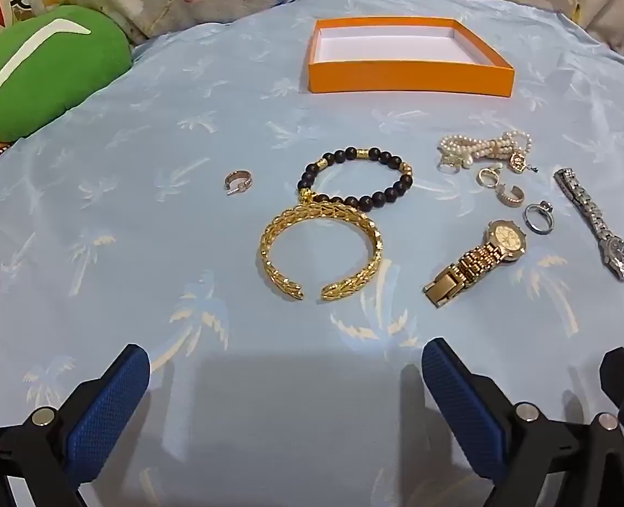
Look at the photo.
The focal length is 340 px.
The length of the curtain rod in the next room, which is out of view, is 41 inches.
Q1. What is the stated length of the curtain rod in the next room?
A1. 41 inches.

Q2. What's the depth of the pale blue bed sheet located at [65, 219] in this frame in m? Answer in a sentence.
A2. Judging by eye, the pale blue bed sheet located at [65, 219] is 0.211 m from the camera.

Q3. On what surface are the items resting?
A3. A patterned fabric sheet.

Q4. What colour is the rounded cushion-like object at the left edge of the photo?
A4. It is mainly green, with a white stripe.

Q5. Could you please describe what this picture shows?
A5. The picture shows various pieces of jewellery, including bracelets, watches and rings, laid out near an open shallow box, with the padded fingers of a gripper in the foreground.

